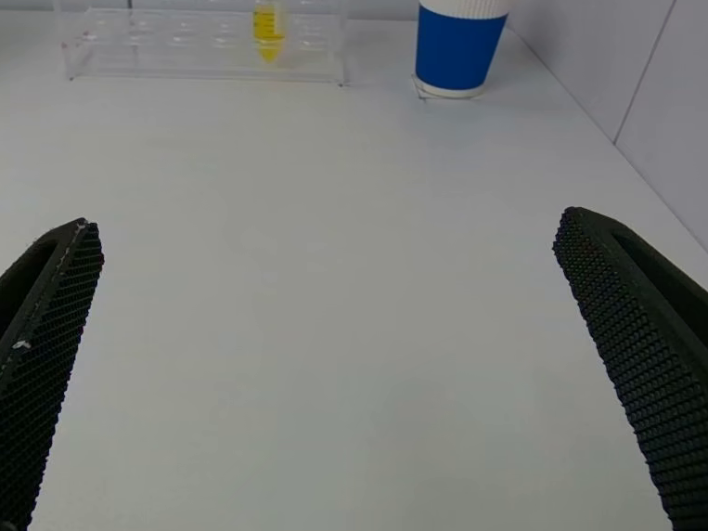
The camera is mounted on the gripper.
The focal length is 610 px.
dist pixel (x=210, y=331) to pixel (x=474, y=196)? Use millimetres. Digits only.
201
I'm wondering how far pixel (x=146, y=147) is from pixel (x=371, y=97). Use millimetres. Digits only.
193
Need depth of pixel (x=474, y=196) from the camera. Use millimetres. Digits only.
399
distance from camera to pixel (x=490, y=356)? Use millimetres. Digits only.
292
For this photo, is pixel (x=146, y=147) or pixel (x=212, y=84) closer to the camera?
pixel (x=146, y=147)
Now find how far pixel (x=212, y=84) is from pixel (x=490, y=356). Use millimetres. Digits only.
334
